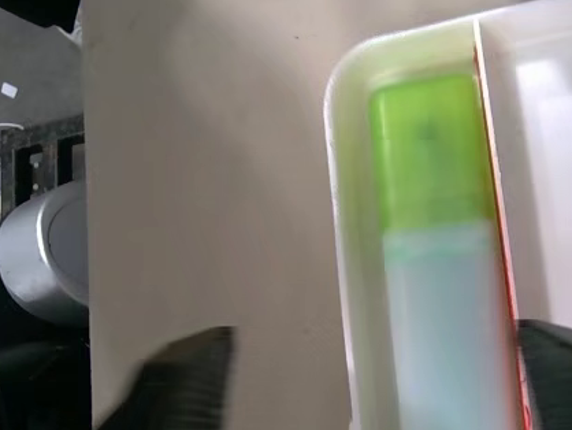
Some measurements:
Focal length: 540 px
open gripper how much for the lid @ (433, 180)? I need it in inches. 1.1 inches
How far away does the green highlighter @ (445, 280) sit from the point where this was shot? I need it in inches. 5.3 inches
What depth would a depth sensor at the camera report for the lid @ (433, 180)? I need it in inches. 5.4 inches
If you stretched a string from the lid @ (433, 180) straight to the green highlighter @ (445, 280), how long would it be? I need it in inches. 1.0 inches
